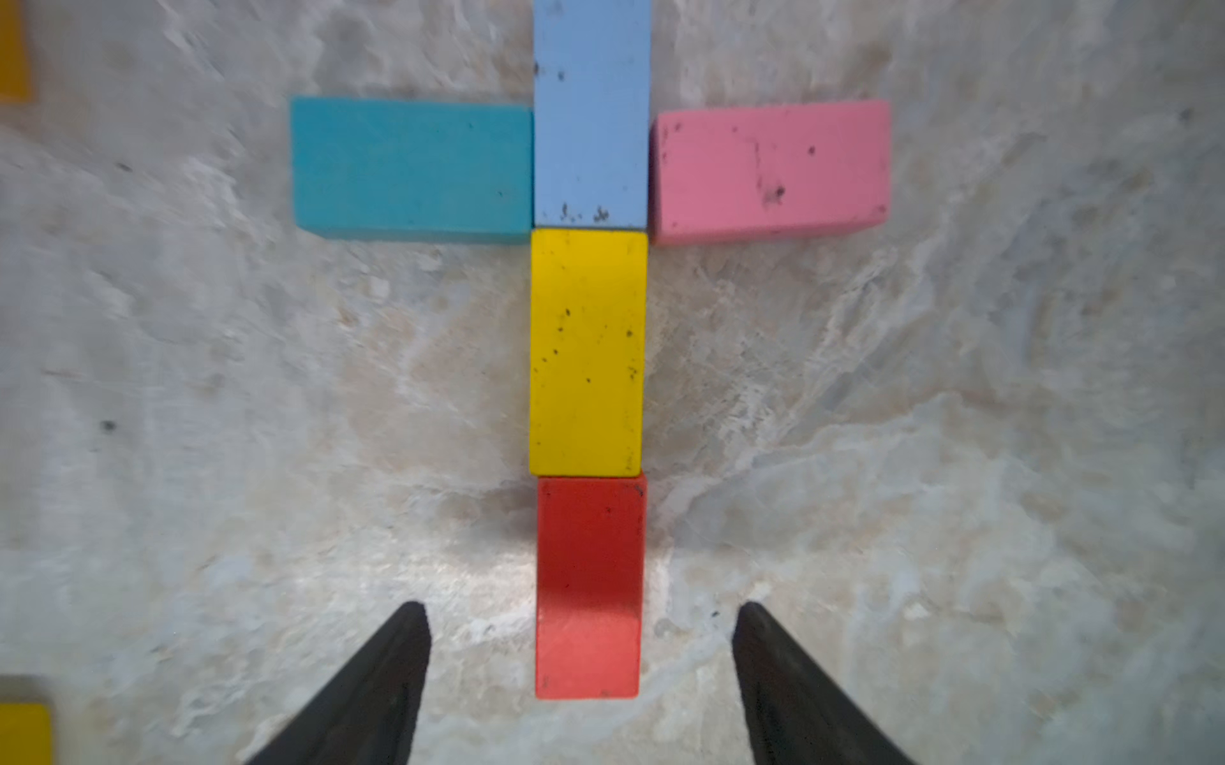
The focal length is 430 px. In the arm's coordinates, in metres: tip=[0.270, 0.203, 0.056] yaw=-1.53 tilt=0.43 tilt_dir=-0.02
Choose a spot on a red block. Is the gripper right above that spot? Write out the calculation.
Red block: pixel (589, 511)
Where the gripper would land: (586, 578)
Error right in the image ≈ 0.001 m
Error up in the image ≈ 0.018 m
Image right, in the arm's axes = (cos(yaw), sin(yaw)) = (cos(-1.53), sin(-1.53)) = (0.041, -0.999)
Image up, in the arm's axes = (-sin(yaw), cos(yaw)) = (0.999, 0.041)
Move = error right × image right + error up × image up = 0.001 × (0.041, -0.999) + 0.018 × (0.999, 0.041) = (0.018, 0.000) m
Target = tip + move = (0.270, 0.203) + (0.018, 0.000) = (0.288, 0.203) m
Length of the move = √(0.018² + 0.000²) = 0.018 m
Lined up (within 0.02 m)? 0.018 < 0.02, so yes
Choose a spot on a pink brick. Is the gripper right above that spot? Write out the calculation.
Pink brick: pixel (772, 171)
Where the gripper would land: (586, 578)
Error right in the image ≈ 0.047 m
Error up in the image ≈ 0.101 m
Image right, in the arm's axes = (cos(yaw), sin(yaw)) = (cos(-1.53), sin(-1.53)) = (0.041, -0.999)
Image up, in the arm's axes = (-sin(yaw), cos(yaw)) = (0.999, 0.041)
Move = error right × image right + error up × image up = 0.047 × (0.041, -0.999) + 0.101 × (0.999, 0.041) = (0.103, -0.043) m
Target = tip + move = (0.270, 0.203) + (0.103, -0.043) = (0.373, 0.160) m
Length of the move = √(0.103² + (-0.043)²) = 0.112 m
Lined up (within 0.02 m)? 0.112 ≥ 0.02, so no
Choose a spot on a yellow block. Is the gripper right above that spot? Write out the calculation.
Yellow block: pixel (589, 266)
Where the gripper would land: (586, 578)
Error right in the image ≈ 0.000 m
Error up in the image ≈ 0.078 m
Image right, in the arm's axes = (cos(yaw), sin(yaw)) = (cos(-1.53), sin(-1.53)) = (0.041, -0.999)
Image up, in the arm's axes = (-sin(yaw), cos(yaw)) = (0.999, 0.041)
Move = error right × image right + error up × image up = 0.000 × (0.041, -0.999) + 0.078 × (0.999, 0.041) = (0.078, 0.003) m
Target = tip + move = (0.270, 0.203) + (0.078, 0.003) = (0.348, 0.206) m
Length of the move = √(0.078² + 0.003²) = 0.078 m
Lined up (within 0.02 m)? 0.078 ≥ 0.02, so no
